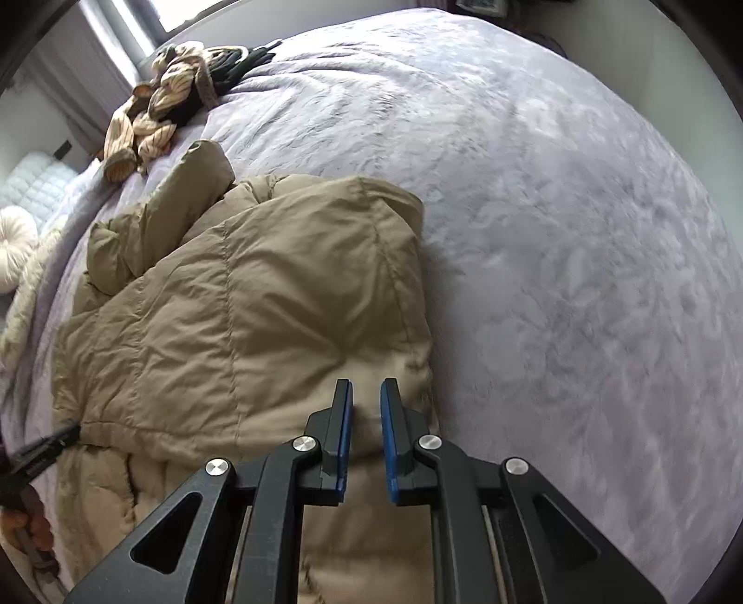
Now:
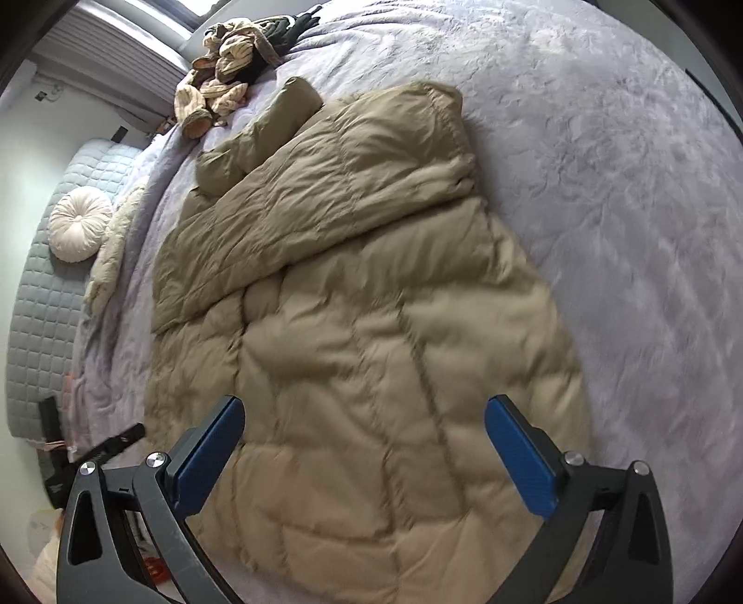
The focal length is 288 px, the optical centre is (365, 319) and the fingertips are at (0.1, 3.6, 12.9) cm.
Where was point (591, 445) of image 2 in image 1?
out of view
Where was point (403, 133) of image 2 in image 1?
[322, 298]
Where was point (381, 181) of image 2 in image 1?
[279, 391]
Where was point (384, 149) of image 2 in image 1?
[289, 325]
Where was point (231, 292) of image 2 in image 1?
[117, 448]
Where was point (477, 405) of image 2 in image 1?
out of view
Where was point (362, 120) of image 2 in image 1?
[262, 252]
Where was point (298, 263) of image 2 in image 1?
[179, 466]
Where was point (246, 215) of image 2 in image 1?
[120, 361]
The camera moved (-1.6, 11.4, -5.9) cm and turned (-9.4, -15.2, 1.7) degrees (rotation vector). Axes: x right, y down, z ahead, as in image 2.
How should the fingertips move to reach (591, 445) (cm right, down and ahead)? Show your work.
Match in image 1: out of view, so can't triangulate
Estimated depth: about 13.2 cm
Right of the camera: about 14.9 cm
Down from the camera: about 8.3 cm
Offset = (right, down, depth) - fingertips = (14.9, 8.3, 13.2) - (0.1, 3.6, 12.9) = (14.8, 4.7, 0.3) cm
Between the fingers? no
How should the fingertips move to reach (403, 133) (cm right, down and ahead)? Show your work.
Match in image 1: (322, 298)
Lens distortion: too large to triangulate
Estimated depth: about 19.5 cm
Right of the camera: about 3.1 cm
Down from the camera: about -15.0 cm
Offset = (right, down, depth) - fingertips = (3.1, -15.0, 19.5) - (0.1, 3.6, 12.9) = (3.0, -18.6, 6.6) cm
Between the fingers? no
